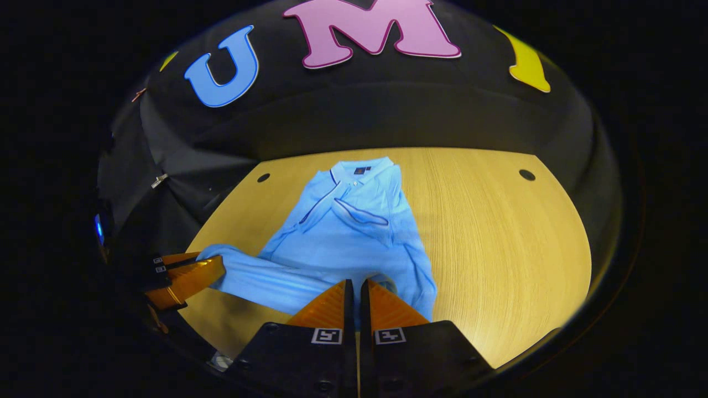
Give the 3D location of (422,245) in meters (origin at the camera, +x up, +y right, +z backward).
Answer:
(-0.075, 0.107, -0.261)

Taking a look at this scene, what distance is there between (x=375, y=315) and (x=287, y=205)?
15.39 inches

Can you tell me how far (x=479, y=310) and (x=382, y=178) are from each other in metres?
0.372

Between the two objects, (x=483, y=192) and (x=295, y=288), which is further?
(x=483, y=192)

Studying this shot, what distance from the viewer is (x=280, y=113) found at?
41.9cm

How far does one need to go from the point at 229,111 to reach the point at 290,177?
343 millimetres

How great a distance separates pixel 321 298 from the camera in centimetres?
10.5

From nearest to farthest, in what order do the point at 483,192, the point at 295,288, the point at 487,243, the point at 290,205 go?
the point at 295,288 → the point at 487,243 → the point at 483,192 → the point at 290,205

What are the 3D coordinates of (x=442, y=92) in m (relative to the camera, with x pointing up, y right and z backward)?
(0.299, 0.207, -0.299)

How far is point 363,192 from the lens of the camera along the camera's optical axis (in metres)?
0.402

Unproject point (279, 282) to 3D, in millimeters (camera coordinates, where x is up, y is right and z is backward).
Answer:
(-86, -72, -143)

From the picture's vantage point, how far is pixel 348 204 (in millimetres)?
370

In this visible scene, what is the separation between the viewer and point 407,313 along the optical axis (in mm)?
83

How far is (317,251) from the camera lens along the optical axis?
0.983ft

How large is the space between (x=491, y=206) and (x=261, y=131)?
686mm

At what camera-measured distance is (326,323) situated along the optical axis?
74 millimetres

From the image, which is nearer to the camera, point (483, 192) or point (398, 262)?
point (398, 262)

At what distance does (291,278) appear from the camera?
0.146 meters

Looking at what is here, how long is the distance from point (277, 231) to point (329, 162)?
1.011 feet

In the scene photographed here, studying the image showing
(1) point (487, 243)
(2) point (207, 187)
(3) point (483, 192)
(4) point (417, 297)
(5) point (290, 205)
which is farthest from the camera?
(2) point (207, 187)

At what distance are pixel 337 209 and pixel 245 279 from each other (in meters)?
0.246

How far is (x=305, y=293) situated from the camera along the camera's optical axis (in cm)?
13.8

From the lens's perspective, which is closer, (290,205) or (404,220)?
(404,220)
